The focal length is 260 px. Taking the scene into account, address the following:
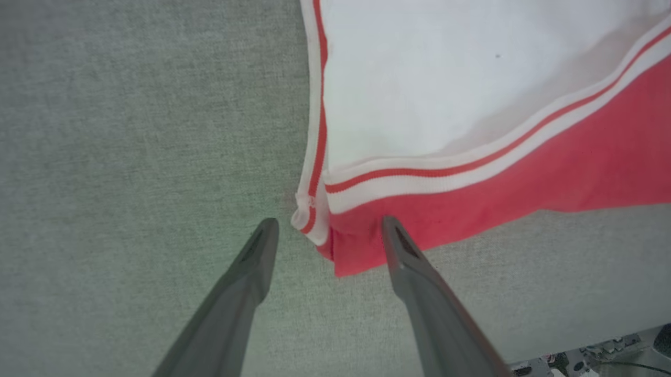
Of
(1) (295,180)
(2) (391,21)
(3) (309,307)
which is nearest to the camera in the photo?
(2) (391,21)

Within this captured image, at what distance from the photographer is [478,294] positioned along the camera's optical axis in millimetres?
153

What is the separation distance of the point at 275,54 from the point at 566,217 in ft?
0.566

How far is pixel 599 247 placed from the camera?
0.501 feet

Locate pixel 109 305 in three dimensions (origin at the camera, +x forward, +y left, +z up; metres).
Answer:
(0.127, 0.117, -0.054)

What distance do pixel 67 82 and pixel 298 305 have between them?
143 mm

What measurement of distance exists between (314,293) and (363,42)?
12.0 cm

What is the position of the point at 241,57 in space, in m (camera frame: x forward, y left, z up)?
(0.098, 0.037, 0.056)

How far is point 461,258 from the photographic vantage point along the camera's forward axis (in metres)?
0.141

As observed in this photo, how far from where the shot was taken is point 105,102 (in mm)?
98

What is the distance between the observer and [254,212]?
4.65 inches

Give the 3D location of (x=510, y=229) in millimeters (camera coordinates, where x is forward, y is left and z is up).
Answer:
(138, -96, -16)

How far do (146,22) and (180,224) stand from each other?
0.082 m

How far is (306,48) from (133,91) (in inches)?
2.79

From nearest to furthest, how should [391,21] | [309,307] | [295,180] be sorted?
[391,21]
[295,180]
[309,307]

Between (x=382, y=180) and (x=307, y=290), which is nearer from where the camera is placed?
(x=382, y=180)

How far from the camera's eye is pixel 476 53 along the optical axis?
0.325ft

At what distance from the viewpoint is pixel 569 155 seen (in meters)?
0.111

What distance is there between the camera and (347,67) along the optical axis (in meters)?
0.099

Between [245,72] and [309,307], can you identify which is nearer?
[245,72]

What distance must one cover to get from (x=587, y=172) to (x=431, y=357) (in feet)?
0.392

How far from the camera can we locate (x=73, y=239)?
11.4 cm
